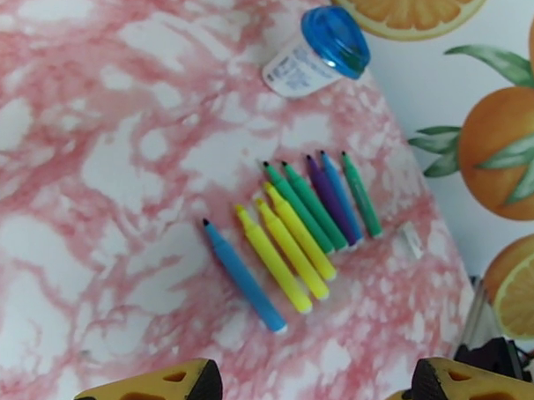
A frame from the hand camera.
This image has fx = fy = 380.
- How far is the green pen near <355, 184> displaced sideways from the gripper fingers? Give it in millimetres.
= right by 49
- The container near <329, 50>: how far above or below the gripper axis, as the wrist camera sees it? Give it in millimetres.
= up by 47
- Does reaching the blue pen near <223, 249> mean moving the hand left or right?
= left
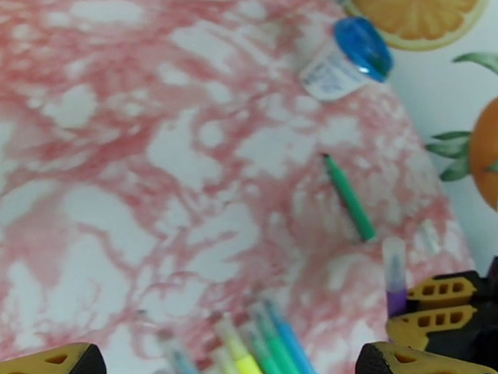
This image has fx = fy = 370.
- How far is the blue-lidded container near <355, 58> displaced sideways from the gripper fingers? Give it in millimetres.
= right by 145
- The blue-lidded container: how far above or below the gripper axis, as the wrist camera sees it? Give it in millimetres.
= up by 33
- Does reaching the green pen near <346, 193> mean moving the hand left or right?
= right
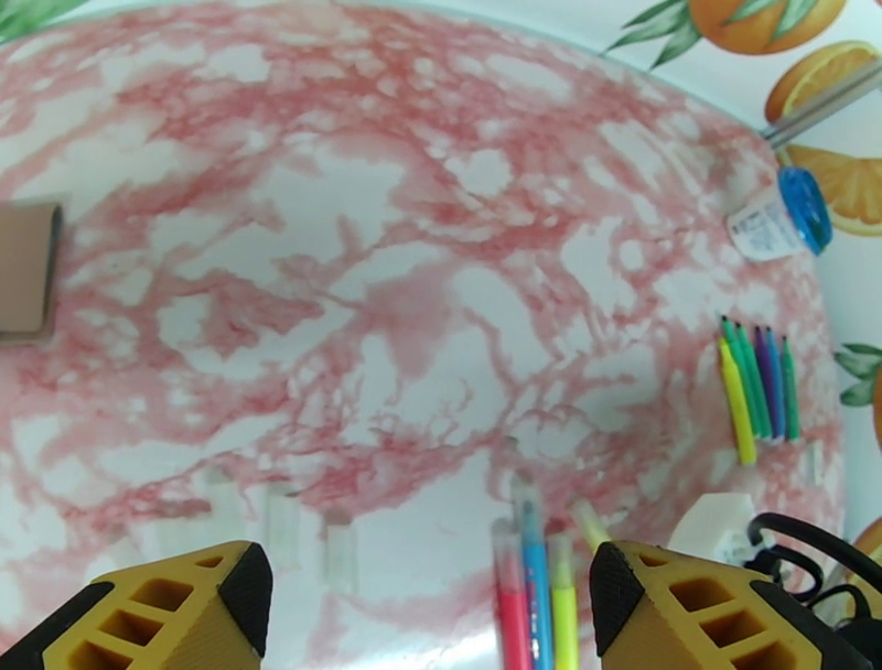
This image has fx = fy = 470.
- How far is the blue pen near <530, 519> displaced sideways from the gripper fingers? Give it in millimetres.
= right by 56
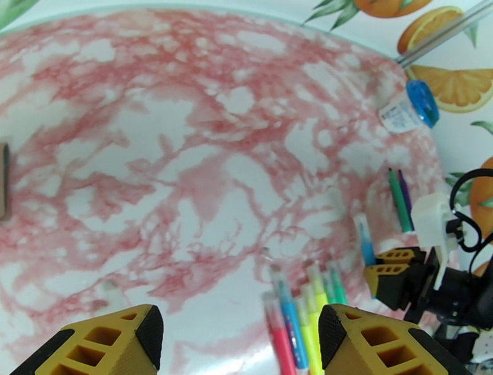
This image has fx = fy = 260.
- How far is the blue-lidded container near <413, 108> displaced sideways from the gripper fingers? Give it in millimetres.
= right by 296
